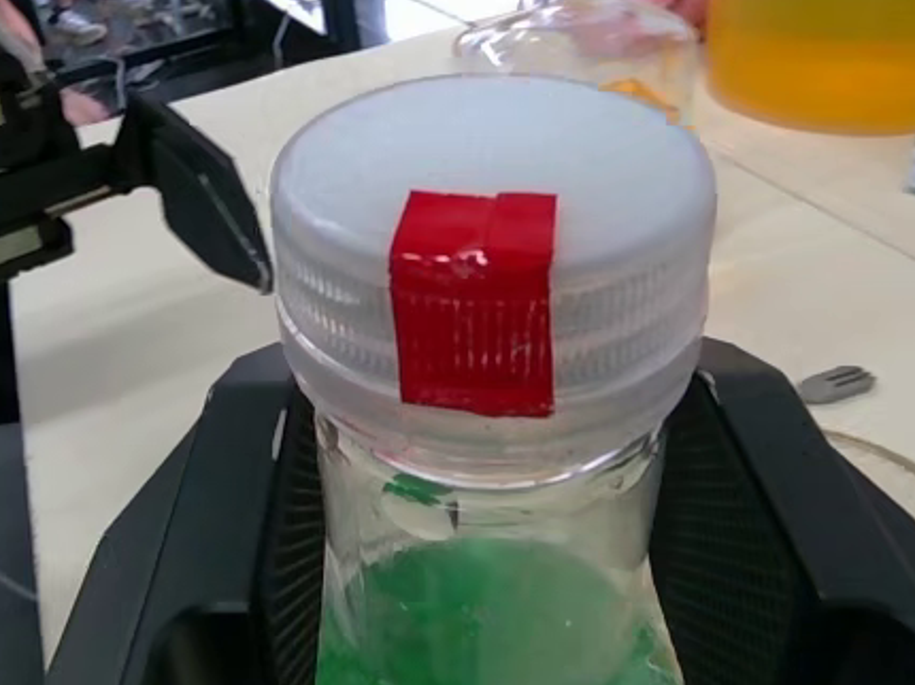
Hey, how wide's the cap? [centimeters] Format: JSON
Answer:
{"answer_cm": 3.4}
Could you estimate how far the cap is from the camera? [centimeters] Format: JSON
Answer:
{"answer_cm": 5.8}
